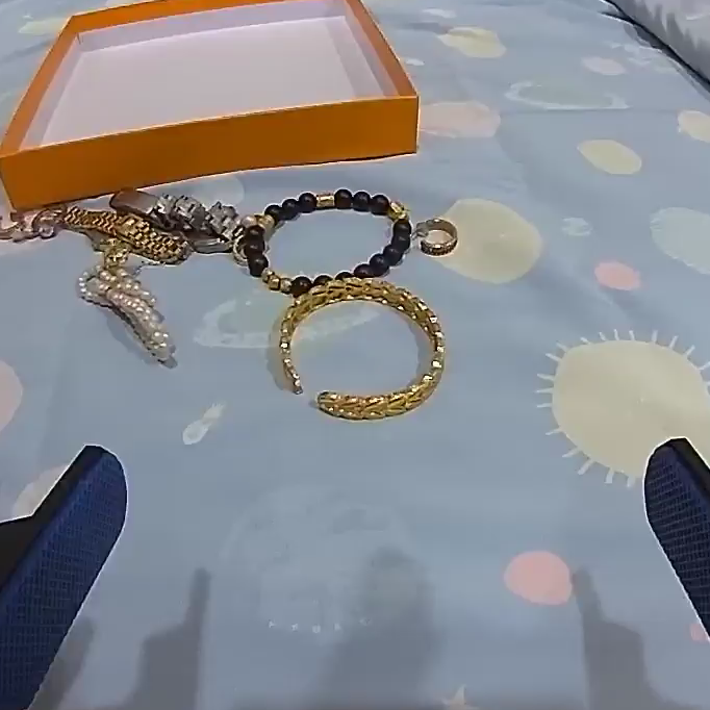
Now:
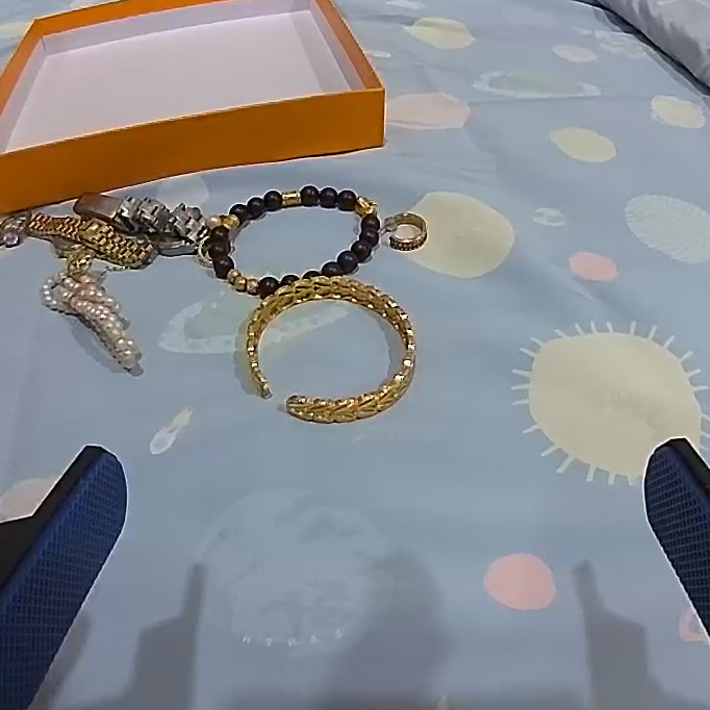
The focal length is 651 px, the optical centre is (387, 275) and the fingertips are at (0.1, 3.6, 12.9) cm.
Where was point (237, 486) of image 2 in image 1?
[267, 479]
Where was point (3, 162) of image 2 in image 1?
[39, 156]
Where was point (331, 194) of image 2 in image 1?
[364, 198]
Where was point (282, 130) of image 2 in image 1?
[317, 134]
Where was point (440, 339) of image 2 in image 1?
[468, 342]
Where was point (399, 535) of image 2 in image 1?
[419, 532]
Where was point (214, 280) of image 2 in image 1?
[248, 278]
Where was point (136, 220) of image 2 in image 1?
[172, 216]
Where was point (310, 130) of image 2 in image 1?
[345, 134]
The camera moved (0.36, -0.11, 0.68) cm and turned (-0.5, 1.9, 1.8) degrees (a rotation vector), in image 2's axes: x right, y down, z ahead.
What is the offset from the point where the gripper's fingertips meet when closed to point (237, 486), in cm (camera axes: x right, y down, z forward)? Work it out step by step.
In image 1: (267, 479)
Lens distortion: too large to triangulate
Estimated depth ≈ 18.2 cm
Right of the camera ≈ -4.4 cm
Down from the camera ≈ 6.3 cm
From the fingertips = (right, down, depth) - fingertips = (-4.4, 6.3, 18.2) - (0.1, 3.6, 12.9) = (-4.5, 2.7, 5.3) cm
Would closing now pinch that exact spot? no
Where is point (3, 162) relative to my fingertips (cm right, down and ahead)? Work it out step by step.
In image 1: (39, 156)
Lens distortion: too large to triangulate
Estimated depth ≈ 26.1 cm
Right of the camera ≈ -17.9 cm
Down from the camera ≈ -5.2 cm
From the fingertips = (right, down, depth) - fingertips = (-17.9, -5.2, 26.1) - (0.1, 3.6, 12.9) = (-18.0, -8.8, 13.2) cm
Would closing now pinch that exact spot? no
